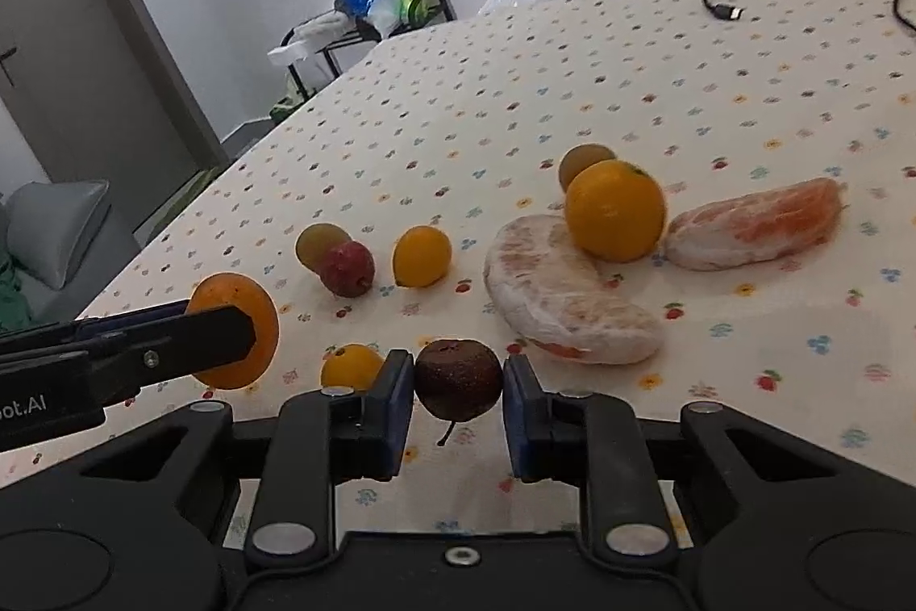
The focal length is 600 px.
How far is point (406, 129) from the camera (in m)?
0.403
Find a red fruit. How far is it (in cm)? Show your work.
Pixel: (348, 265)
Edges: (320, 280), (373, 262)
Size in the image = √((373 − 320)² + (280 − 262)²) = 56 px
Actual size ≈ 2.6 cm
Distance from the camera = focal length × actual size / size in the image = 600 × 2.6 / 56 = 27.9 cm
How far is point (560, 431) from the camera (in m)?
0.095
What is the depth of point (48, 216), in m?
1.457
